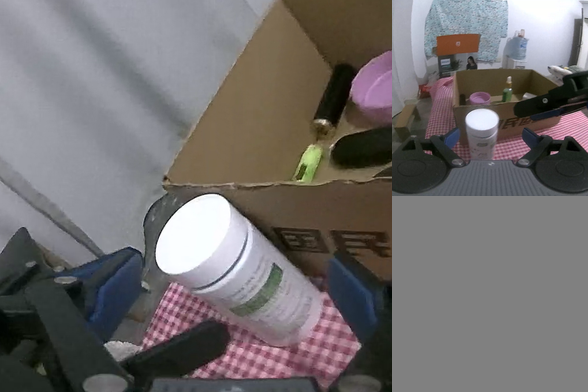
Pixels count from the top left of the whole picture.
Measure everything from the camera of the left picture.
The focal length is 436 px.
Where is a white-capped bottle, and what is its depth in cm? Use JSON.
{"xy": [243, 274], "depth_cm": 22.6}
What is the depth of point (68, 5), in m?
1.160
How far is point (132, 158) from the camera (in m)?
1.330
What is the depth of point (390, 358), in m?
0.065
